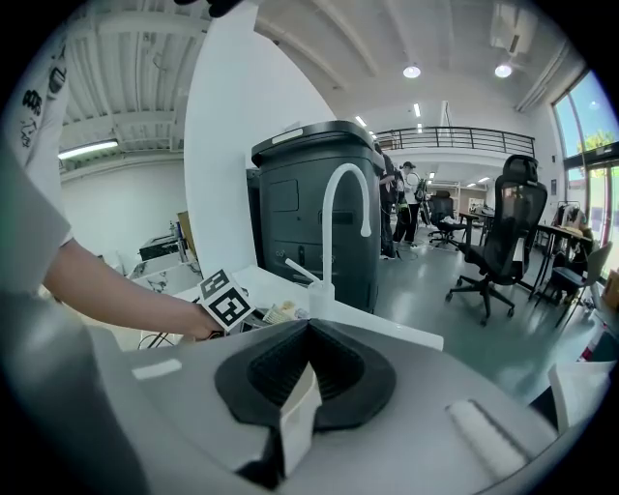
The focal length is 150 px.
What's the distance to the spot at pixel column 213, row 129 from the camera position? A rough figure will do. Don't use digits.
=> sixteen inches
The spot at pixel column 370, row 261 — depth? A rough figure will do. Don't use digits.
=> twenty-one inches
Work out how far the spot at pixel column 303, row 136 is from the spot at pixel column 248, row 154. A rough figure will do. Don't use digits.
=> twelve inches
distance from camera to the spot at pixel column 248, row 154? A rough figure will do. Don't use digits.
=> twenty-one inches
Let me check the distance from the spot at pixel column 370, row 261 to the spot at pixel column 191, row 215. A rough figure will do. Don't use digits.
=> twenty-nine inches
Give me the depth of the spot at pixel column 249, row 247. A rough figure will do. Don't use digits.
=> twenty-five inches
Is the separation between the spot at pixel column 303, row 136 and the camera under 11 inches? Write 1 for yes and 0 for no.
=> 0
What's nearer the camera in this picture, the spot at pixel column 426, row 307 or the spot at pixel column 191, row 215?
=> the spot at pixel column 191, row 215
